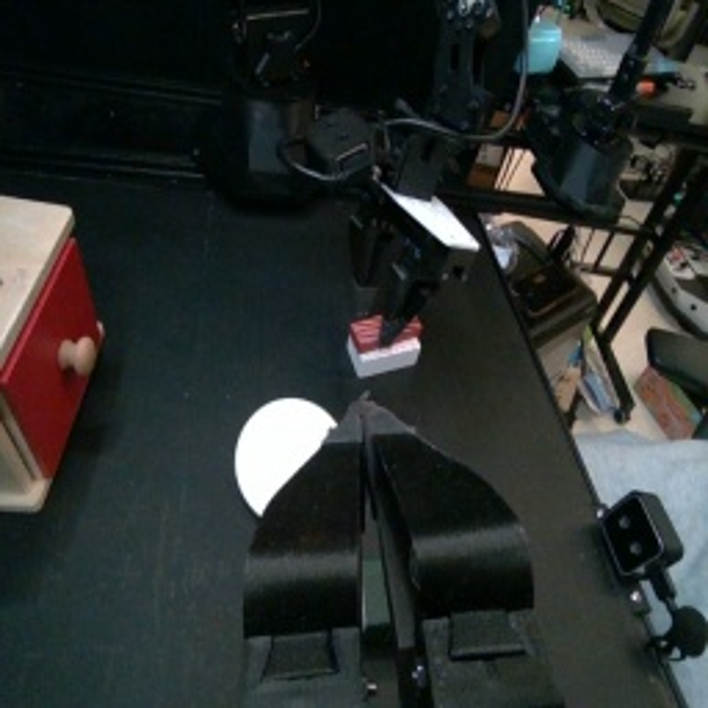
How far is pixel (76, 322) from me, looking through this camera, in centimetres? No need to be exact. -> About 36 cm from the camera.
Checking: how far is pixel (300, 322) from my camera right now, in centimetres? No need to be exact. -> Estimated at 48 cm.
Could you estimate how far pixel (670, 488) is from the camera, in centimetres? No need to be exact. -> Somewhere near 55 cm.
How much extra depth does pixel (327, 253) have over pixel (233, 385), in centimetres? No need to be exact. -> by 13 cm
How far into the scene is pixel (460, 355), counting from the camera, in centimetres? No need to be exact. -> Around 49 cm.
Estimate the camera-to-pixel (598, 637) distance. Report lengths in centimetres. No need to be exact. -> Pixel (598, 637) sits about 35 cm away.
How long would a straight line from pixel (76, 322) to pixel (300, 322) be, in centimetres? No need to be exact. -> roughly 21 cm
